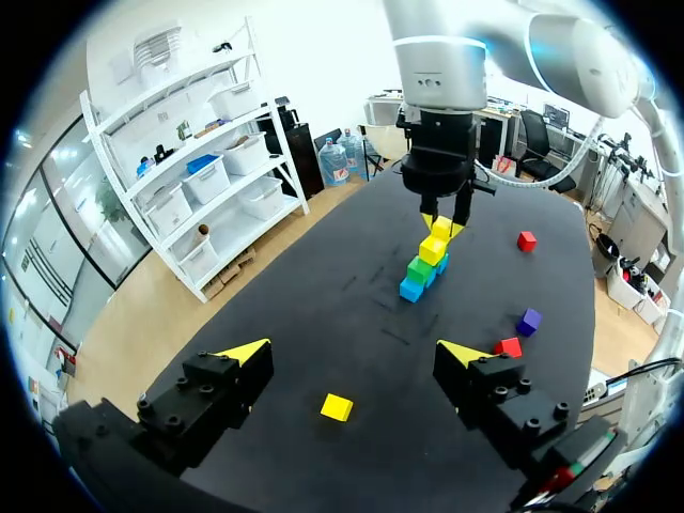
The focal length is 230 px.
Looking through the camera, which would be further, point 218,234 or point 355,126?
point 355,126

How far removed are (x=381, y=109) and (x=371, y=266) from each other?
2.859m

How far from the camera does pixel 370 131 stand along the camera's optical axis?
150.0cm

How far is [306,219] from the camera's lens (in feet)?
5.970

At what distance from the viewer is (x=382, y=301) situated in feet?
1.215

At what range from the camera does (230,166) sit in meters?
1.304

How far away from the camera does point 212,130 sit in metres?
1.003

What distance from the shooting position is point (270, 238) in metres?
1.726

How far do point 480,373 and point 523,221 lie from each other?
0.557m

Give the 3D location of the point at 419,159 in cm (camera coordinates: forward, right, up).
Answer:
(21.5, 7.1, 10.8)

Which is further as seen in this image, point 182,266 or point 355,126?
point 355,126

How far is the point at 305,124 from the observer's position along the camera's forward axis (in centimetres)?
162.2

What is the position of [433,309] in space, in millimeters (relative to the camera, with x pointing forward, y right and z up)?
(344, 131, -78)

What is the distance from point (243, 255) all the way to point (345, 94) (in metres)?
2.046

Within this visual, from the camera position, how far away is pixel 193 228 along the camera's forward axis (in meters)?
1.305

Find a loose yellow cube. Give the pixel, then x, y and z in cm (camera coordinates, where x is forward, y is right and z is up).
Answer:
[337,407], at (24.0, -1.9, -18.4)

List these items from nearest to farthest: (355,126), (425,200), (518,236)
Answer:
(425,200)
(518,236)
(355,126)

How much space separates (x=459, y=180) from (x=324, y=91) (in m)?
2.390
